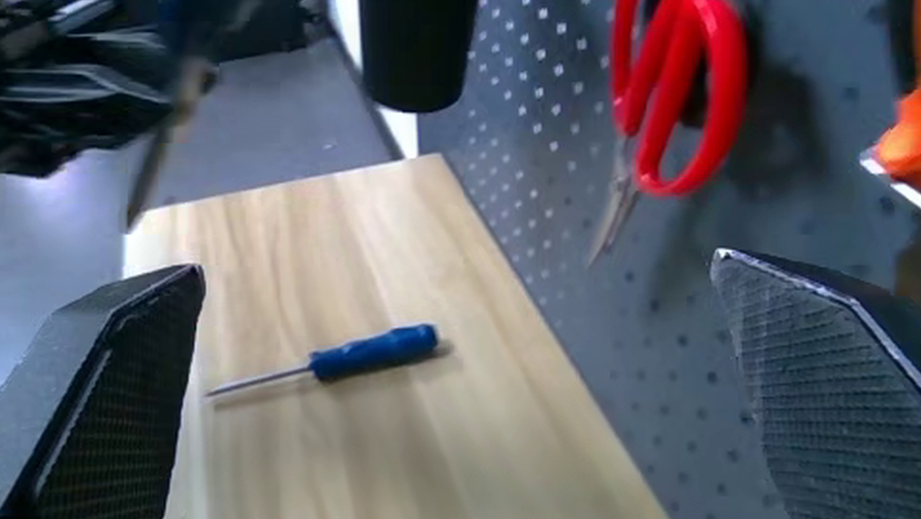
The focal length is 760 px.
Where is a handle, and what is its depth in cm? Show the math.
Position in the image: (710, 23)
Opposite edges: (658, 84), (742, 109)
Apparent size = √((742 - 658)² + (109 - 84)²) = 88 px
Real size ≈ 3.1 cm
Distance = focal length · real size / apparent size = 760 · 3.1 / 88 = 26.8 cm
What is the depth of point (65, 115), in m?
0.302
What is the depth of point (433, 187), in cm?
68.0
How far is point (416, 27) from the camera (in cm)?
38.8
